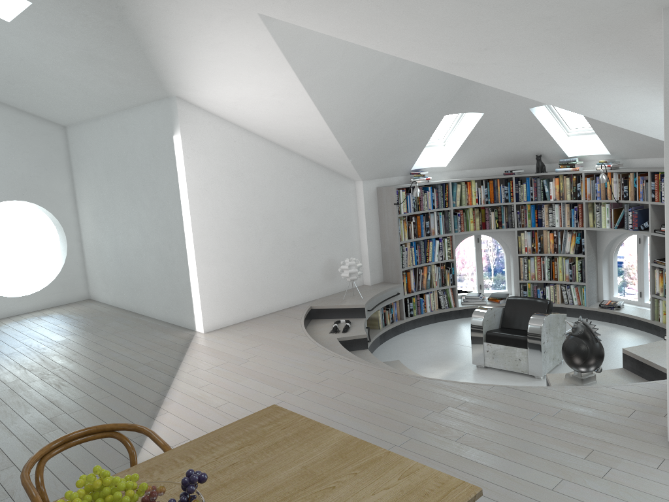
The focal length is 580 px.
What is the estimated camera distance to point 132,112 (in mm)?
6937

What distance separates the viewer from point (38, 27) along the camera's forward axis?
16.9ft

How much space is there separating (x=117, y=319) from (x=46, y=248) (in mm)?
8792

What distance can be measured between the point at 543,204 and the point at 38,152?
729 centimetres

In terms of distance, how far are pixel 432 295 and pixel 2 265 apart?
8.71 meters

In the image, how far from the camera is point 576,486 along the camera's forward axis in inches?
120

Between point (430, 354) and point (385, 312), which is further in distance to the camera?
point (385, 312)

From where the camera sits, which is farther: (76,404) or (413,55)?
(76,404)

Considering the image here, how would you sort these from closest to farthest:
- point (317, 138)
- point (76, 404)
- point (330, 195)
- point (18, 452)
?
point (18, 452) → point (76, 404) → point (317, 138) → point (330, 195)

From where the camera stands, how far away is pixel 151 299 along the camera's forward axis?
7343mm

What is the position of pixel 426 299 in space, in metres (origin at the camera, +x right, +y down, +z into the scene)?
(1.35, 0.95, 8.43)

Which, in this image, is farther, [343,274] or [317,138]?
[343,274]

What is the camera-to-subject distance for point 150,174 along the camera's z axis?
270 inches

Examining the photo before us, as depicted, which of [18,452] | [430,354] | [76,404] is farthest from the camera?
[430,354]

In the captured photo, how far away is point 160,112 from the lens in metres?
6.45

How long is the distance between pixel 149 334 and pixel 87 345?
0.66 metres

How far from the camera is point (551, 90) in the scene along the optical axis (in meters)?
4.26

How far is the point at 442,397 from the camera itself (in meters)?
4.28

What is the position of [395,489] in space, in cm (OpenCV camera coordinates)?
(19, 78, 176)

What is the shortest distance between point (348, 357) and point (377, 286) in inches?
92.3

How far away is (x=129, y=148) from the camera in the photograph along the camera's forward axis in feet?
23.4

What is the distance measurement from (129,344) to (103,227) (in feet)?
7.95

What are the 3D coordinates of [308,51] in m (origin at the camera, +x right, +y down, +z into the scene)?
(-0.21, -1.49, 4.76)
